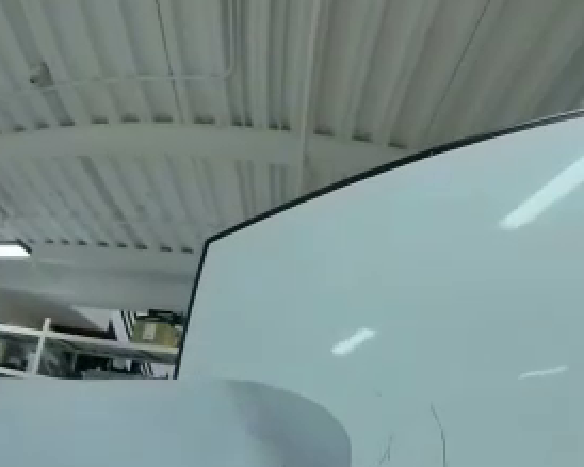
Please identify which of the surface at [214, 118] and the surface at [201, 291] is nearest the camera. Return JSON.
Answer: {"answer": "surface at [201, 291]"}
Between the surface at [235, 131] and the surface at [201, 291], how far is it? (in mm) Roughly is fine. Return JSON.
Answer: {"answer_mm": 1462}
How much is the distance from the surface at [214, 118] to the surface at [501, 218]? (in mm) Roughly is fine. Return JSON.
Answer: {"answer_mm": 1915}
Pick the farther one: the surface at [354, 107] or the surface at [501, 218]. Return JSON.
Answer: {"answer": "surface at [354, 107]"}
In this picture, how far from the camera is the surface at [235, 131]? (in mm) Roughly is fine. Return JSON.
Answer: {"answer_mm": 2036}
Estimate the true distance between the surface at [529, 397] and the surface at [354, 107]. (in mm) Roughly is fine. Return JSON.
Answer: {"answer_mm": 1823}
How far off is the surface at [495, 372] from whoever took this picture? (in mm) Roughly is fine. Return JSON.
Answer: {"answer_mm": 304}
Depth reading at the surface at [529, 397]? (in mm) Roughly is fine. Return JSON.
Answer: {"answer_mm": 263}
